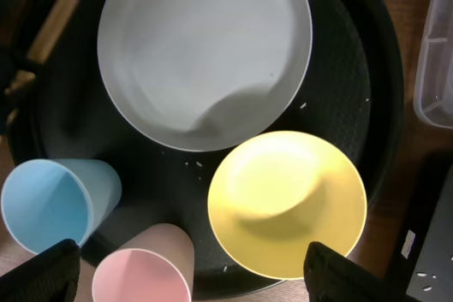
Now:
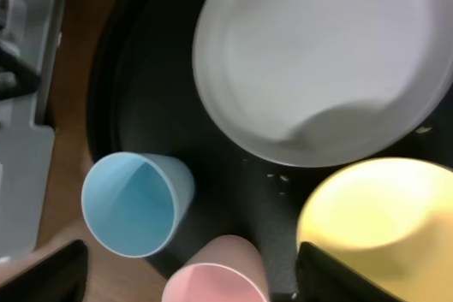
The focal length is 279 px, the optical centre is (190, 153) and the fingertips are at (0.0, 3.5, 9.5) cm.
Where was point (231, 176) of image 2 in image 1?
[153, 169]
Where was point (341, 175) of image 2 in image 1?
[236, 153]
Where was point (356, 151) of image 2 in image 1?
[252, 130]
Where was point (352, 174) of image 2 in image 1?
[245, 150]
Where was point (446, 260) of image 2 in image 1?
[334, 212]
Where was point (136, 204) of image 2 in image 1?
[60, 209]
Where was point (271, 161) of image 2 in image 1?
[182, 149]
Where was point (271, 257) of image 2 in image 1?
[200, 237]
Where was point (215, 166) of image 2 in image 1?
[137, 162]
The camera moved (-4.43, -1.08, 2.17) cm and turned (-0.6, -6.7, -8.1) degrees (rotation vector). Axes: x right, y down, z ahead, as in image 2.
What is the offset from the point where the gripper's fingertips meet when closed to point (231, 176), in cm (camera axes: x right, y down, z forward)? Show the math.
Same point in image 1: (153, 169)
Lens distortion: small
Corrected for the turn = (153, 169) rotated by (0.6, 6.7, 8.1) degrees = (184, 163)
Disparity in x = 184 − 231 = -47 px
Pixels from centre = 184 − 190 = -6 px
Depth = (focal length × move right − pixels from centre × move ahead) / disparity = (279 × (-4.43) − (-6) × 2.17) / (-47) = (-1235.97 − (-13.02)) / (-47) = -1222.95 / (-47) = 26.0 cm
Right of the camera = (x − centre x) × depth / focal length = (231 − 190) × 26.0 / 279 = 3.8 cm
Down from the camera = (y − centre y) × depth / focal length = (176 − 153) × 26.0 / 279 = 2.1 cm
Offset = (right, down, depth) − fingertips = (3.8, 2.1, 26.0) − (0.0, 3.5, 9.5) = (3.8, -1.4, 16.5) cm
Would closing now pinch that exact spot? no
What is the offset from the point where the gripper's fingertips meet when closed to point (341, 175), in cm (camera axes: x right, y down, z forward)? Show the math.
Same point in image 1: (236, 153)
Lens distortion: small
Corrected for the turn = (236, 153) rotated by (0.6, 6.7, 8.1) degrees = (270, 159)
Disparity in x = 270 − 341 = -71 px
Pixels from centre = 270 − 190 = 80 px
Depth = (focal length × move right − pixels from centre × move ahead) / disparity = (279 × (-4.43) − 80 × 2.17) / (-71) = (-1235.97 − 173.6) / (-71) = -1409.57 / (-71) = 19.9 cm
Right of the camera = (x − centre x) × depth / focal length = (341 − 190) × 19.9 / 279 = 10.8 cm
Down from the camera = (y − centre y) × depth / focal length = (175 − 153) × 19.9 / 279 = 1.6 cm
Offset = (right, down, depth) − fingertips = (10.8, 1.6, 19.9) − (0.0, 3.5, 9.5) = (10.8, -1.9, 10.4) cm
Would closing now pinch that exact spot? no
